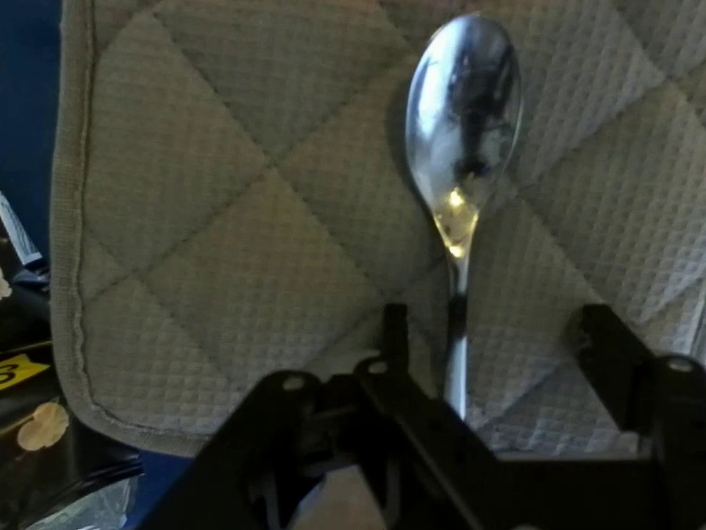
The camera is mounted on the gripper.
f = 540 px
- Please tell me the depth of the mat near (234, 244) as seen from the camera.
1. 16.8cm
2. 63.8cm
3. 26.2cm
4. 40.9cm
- 1. 16.8cm
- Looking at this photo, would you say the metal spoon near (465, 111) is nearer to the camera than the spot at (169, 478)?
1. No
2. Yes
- 2. Yes
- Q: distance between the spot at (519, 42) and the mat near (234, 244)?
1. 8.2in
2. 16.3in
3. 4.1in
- 3. 4.1in
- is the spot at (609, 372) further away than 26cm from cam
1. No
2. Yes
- 1. No
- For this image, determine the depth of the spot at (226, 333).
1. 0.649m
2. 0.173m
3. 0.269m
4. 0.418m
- 2. 0.173m
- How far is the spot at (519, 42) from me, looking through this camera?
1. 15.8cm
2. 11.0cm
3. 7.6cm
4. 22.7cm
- 1. 15.8cm
